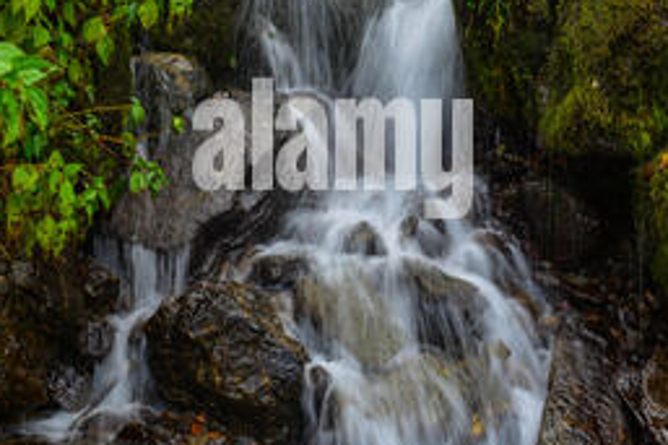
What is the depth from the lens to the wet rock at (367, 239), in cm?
568.8
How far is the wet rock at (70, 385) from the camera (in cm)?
477.7
